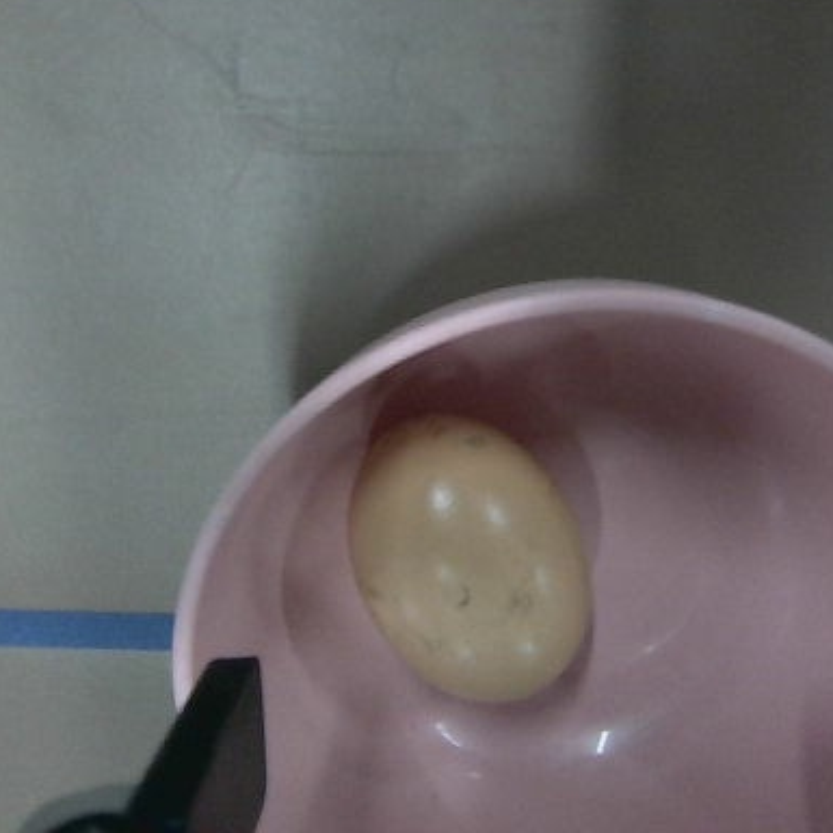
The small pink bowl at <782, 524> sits 6.3 centimetres from the gripper's fingertips.
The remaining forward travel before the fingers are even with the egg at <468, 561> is 1.9 centimetres.
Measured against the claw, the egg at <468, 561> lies left.
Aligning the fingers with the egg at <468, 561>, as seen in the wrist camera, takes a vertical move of 1.2 centimetres up.
